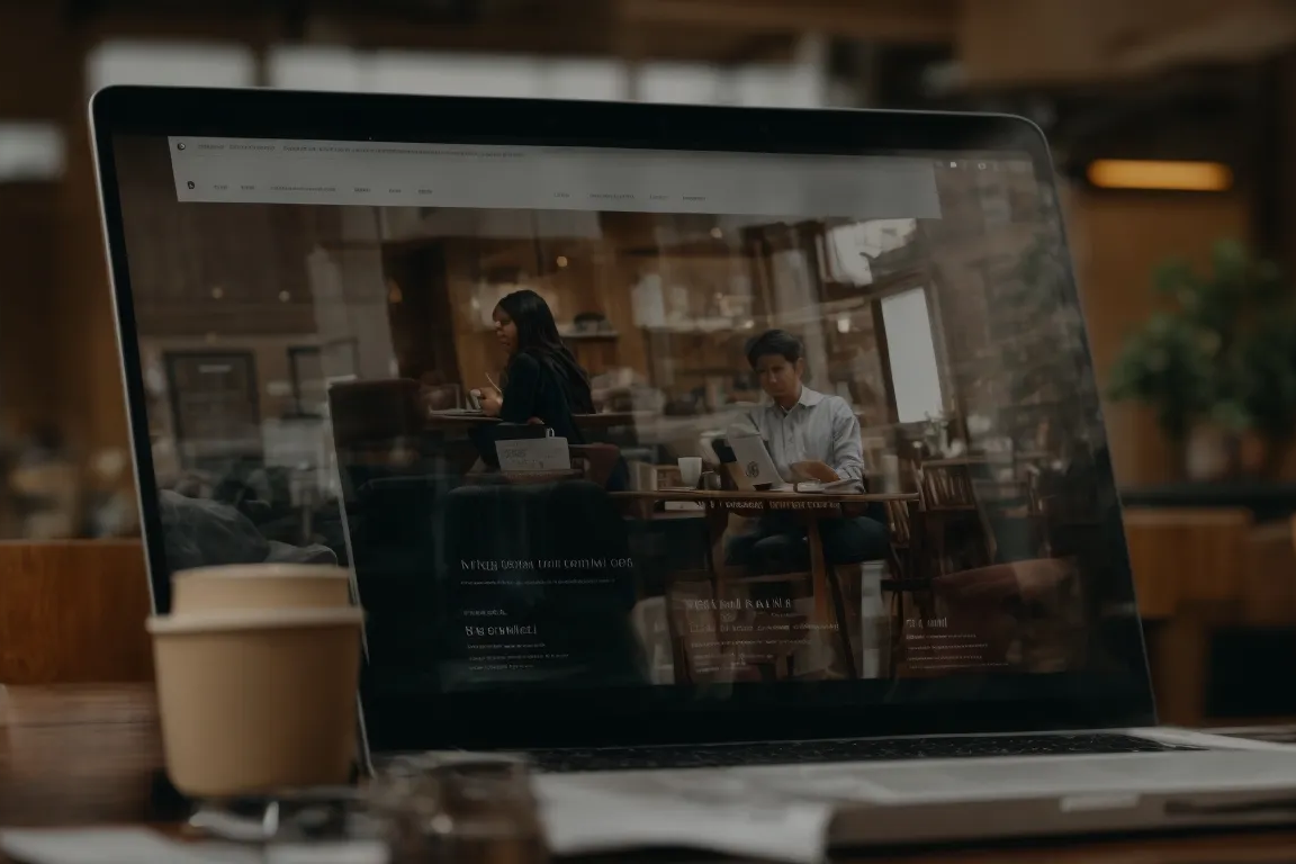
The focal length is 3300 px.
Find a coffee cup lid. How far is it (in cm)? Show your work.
Position in the image: (254, 620)
Edge pixels: (143, 626), (365, 613)
Apparent size = √((365 − 143)² + (626 − 613)²) = 222 px
Physical size ≈ 6.8 cm
Distance = focal length × physical size ÷ apparent size = 3300 × 6.8 ÷ 222 = 101.1 cm
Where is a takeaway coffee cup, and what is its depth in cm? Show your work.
Position in the image: (259, 699)
Edge pixels: (160, 720), (358, 676)
Apparent size = √((358 − 160)² + (720 − 676)²) = 203 px
Physical size ≈ 6.3 cm
Distance = focal length × physical size ÷ apparent size = 3300 × 6.3 ÷ 203 = 102.4 cm
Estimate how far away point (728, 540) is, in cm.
119.4
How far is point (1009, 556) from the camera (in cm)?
123.6
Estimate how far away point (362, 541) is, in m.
1.160
